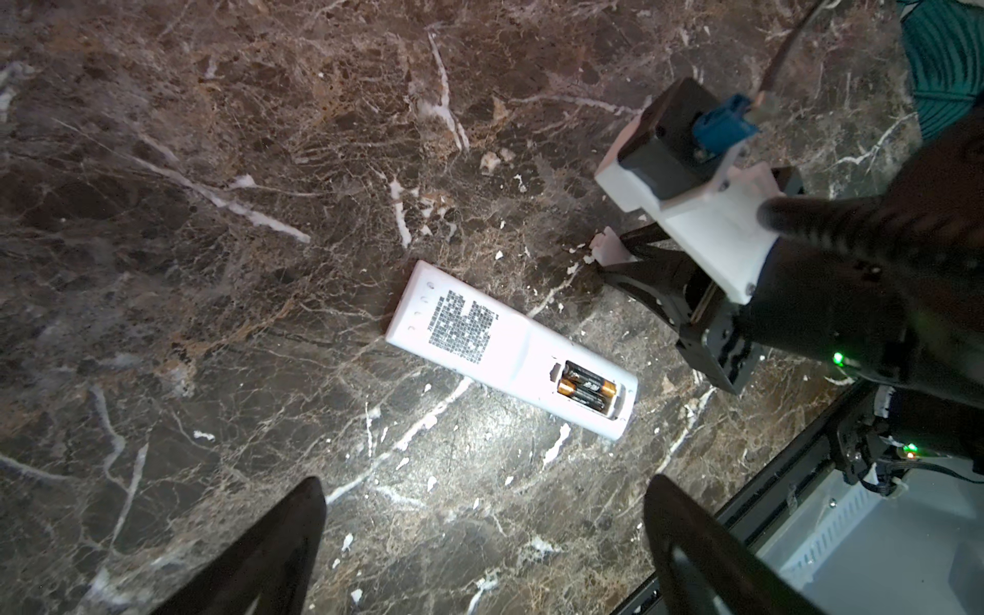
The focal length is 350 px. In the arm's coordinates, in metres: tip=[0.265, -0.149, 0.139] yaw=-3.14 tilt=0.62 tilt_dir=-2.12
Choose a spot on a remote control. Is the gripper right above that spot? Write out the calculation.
Remote control: pixel (500, 346)
Going straight down, the gripper lands at: (405, 395)
Gap right in the image: about 0.055 m
Gap up in the image: about 0.028 m
Image right, in the arm's axes = (cos(yaw), sin(yaw)) = (cos(-3.14), sin(-3.14)) = (-1.000, -0.002)
Image up, in the arm's axes = (-sin(yaw), cos(yaw)) = (0.002, -1.000)
Move = gap right * image right + gap up * image up = 0.055 * (-1.000, -0.002) + 0.028 * (0.002, -1.000) = (-0.055, -0.028) m
New position = tip + move = (0.265, -0.149) + (-0.055, -0.028) = (0.210, -0.177) m
Distance to move = sqrt((-0.055)^2 + (-0.028)^2) = 0.062 m
Lined up (within 0.02 m)? 0.062 >= 0.02, so no
